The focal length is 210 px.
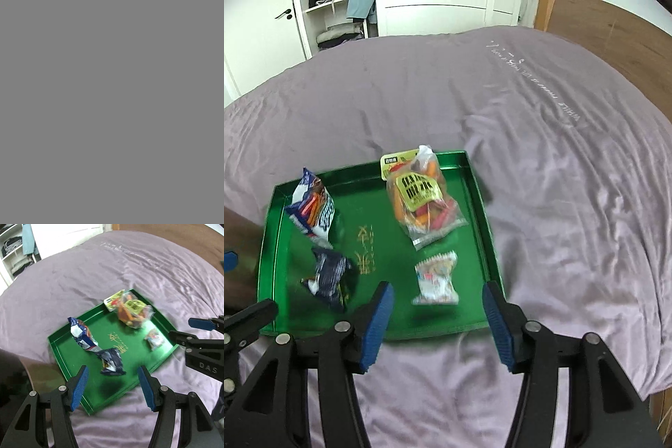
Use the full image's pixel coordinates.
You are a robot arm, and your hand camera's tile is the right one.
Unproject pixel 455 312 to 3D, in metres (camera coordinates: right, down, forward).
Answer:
(0.009, 0.092, 0.211)

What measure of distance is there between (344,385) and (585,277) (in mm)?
271

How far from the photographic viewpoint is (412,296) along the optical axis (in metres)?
0.217

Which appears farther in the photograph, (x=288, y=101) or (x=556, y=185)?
(x=288, y=101)

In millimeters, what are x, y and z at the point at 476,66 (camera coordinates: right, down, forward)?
(84, -432, 459)

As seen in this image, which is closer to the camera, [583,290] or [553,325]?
[553,325]

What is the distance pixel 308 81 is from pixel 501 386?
2.670 ft

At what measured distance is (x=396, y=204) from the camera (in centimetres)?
21.1

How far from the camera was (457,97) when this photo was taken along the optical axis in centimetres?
36.2

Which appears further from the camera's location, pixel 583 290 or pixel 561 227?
pixel 561 227

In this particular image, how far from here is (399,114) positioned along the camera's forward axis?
328 millimetres

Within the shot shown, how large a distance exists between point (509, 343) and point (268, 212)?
0.322 metres

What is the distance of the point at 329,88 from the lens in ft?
1.283

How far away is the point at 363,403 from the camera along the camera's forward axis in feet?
0.479

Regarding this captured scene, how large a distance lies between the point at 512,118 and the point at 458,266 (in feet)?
0.906

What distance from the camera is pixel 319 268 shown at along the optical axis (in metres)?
0.190

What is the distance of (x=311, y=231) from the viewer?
8.11 inches
